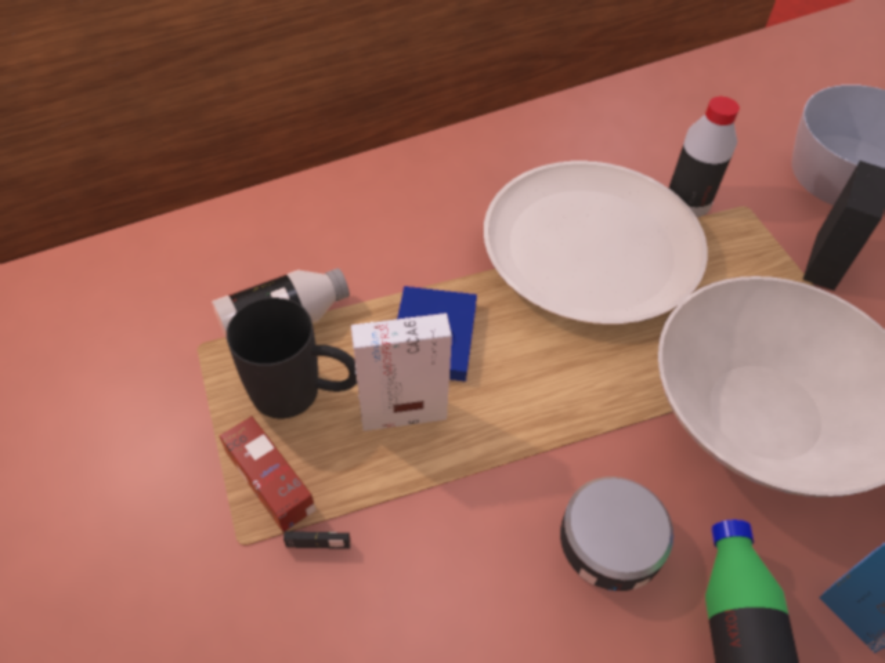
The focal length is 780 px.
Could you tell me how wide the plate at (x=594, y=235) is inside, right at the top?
22.1 centimeters.
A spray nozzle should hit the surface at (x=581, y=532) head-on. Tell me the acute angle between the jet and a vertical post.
1 deg.
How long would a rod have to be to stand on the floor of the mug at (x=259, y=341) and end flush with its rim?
8.7 centimeters.
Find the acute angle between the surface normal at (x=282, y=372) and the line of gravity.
90 deg.
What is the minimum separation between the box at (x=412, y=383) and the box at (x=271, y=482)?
7.4 centimeters.
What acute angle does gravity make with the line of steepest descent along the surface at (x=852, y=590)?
0 deg.
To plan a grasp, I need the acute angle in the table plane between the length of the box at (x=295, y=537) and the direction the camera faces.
89 deg.
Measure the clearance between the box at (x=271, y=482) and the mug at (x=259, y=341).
1.5 centimeters.
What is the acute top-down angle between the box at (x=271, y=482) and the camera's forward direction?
41 deg.
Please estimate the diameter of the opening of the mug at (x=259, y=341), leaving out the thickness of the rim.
6.8 centimeters.
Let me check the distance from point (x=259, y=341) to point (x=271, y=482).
13.6 centimeters.
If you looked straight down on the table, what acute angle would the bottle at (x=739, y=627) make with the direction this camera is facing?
0 deg.
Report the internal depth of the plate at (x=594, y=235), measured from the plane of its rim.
1.8 centimeters.
